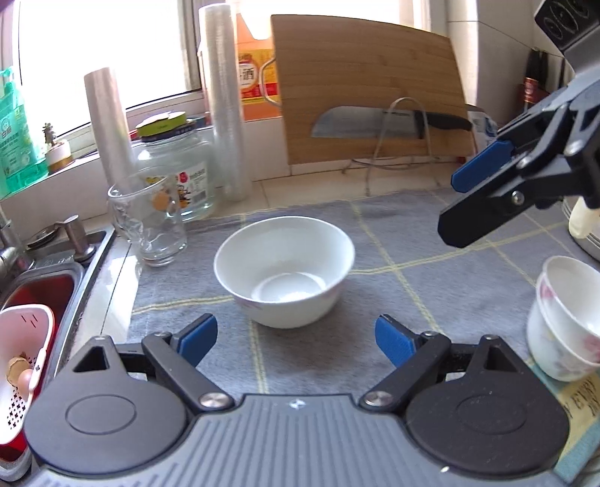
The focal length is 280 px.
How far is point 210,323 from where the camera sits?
0.420ft

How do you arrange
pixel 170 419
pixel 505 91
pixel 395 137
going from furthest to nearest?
pixel 505 91 → pixel 395 137 → pixel 170 419

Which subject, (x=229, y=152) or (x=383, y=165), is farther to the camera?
(x=383, y=165)

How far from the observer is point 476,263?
270 mm

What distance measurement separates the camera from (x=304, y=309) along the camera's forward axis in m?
0.19

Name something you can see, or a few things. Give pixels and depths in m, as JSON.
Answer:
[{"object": "round white ceramic bowl", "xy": [284, 272], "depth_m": 0.268}, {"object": "black handle", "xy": [449, 121], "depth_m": 0.388}, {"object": "bamboo cutting board", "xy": [371, 86], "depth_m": 0.370}]

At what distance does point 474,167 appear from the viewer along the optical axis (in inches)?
6.39

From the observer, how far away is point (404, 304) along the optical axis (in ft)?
0.77

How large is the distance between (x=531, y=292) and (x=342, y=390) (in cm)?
23.7

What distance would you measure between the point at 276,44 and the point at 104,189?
0.38m

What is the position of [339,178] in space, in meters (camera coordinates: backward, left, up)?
(-0.468, -0.076, 0.122)

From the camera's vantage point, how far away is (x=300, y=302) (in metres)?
0.18

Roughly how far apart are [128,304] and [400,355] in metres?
0.27

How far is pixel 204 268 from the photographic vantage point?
0.29m

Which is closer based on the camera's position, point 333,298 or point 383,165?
point 333,298

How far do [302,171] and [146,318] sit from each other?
36.5 centimetres

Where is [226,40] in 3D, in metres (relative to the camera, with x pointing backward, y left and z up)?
(-0.286, 0.093, 0.280)

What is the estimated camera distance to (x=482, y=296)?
0.755 ft
